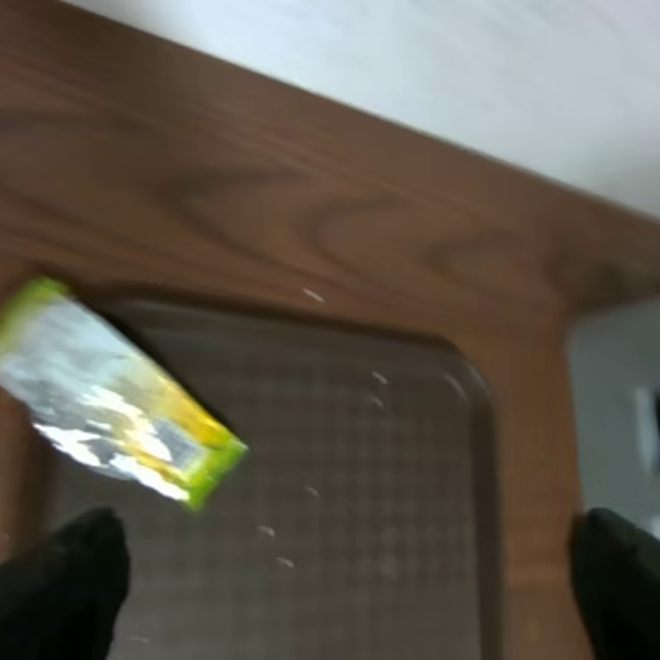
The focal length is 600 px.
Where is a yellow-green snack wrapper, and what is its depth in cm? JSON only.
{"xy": [116, 413], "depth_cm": 28.4}
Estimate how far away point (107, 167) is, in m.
0.339
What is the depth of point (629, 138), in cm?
49.0
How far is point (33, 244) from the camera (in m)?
0.309
